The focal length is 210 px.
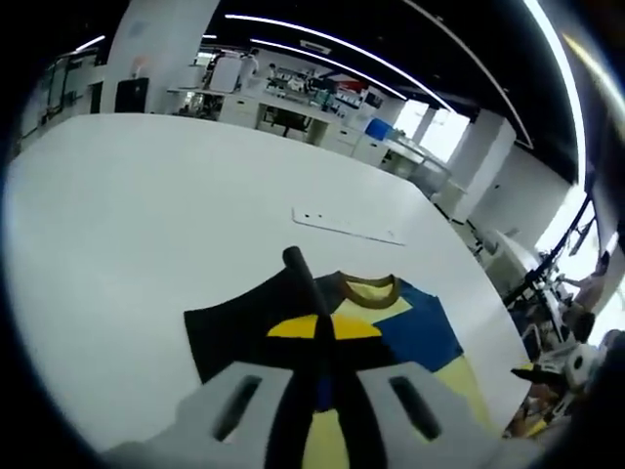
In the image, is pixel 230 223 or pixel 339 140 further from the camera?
pixel 339 140

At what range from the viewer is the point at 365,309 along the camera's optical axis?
0.301 metres

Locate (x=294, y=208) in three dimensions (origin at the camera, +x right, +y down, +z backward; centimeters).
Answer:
(-5.9, -4.6, -45.0)

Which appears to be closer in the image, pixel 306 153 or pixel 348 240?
pixel 348 240

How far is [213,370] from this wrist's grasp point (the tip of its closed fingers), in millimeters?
149

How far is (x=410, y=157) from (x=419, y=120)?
4.334 metres

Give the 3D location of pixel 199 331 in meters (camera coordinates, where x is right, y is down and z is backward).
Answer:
(-0.137, 0.114, -0.180)

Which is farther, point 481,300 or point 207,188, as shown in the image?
point 481,300

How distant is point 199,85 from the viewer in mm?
1587

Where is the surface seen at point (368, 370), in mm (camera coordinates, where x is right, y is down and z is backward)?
(17, 52, -61)

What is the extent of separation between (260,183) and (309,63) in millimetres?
6723

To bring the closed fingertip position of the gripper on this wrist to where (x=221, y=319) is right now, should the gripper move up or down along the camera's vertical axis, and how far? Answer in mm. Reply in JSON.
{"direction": "down", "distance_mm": 54}

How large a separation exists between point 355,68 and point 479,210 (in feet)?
18.444

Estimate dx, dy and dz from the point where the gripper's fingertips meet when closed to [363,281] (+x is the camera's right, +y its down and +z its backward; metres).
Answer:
(0.076, 0.040, -0.222)

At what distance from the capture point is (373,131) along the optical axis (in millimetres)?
2378

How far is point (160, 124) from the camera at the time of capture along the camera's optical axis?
572 millimetres

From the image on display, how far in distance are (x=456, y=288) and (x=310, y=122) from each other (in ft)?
10.049

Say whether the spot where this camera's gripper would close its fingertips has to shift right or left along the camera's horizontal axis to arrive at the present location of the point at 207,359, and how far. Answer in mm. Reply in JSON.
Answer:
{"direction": "left", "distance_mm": 118}

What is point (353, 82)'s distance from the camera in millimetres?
5464

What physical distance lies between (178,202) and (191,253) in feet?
0.438

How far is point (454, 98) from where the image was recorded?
12.655 ft

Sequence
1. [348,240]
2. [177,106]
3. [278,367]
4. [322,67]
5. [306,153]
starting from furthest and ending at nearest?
[322,67]
[177,106]
[306,153]
[348,240]
[278,367]

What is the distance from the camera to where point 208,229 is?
1.010 ft

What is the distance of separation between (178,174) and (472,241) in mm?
4468

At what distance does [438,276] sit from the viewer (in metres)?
0.462

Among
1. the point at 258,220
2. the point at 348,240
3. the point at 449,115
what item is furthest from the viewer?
the point at 449,115

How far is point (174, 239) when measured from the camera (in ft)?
0.855
